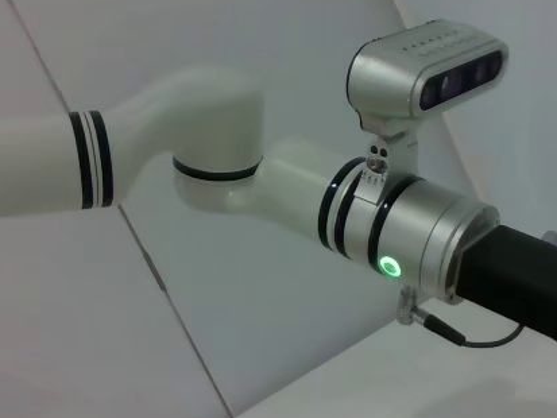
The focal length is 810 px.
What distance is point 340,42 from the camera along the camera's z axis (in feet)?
3.31

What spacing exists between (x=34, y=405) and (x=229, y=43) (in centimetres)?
46.5

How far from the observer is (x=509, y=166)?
3.206ft

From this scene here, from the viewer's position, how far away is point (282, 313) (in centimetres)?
99.3

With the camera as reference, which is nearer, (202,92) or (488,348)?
(202,92)

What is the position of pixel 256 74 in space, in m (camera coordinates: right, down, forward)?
(-0.025, -0.159, 0.977)

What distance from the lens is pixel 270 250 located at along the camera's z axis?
988 millimetres

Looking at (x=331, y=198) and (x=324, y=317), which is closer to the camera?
(x=331, y=198)

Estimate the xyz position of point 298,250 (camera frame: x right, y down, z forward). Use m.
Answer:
(0.025, 0.050, 0.998)

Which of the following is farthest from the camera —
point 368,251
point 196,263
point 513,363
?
point 196,263

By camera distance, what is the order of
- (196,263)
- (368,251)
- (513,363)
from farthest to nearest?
(196,263)
(513,363)
(368,251)

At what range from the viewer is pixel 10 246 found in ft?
2.96

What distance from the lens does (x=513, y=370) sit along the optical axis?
0.72 metres

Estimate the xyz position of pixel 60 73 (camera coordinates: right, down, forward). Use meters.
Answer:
(-0.238, -0.147, 0.913)

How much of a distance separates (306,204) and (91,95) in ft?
1.56

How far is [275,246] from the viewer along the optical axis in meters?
0.99

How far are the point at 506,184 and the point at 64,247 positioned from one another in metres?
0.53

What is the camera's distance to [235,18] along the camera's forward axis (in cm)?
96.9

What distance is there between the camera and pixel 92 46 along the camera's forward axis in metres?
0.92

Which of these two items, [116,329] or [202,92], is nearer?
[202,92]

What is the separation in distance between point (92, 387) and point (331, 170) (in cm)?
52.2

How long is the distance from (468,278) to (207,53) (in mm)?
573

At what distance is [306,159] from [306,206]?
33 millimetres
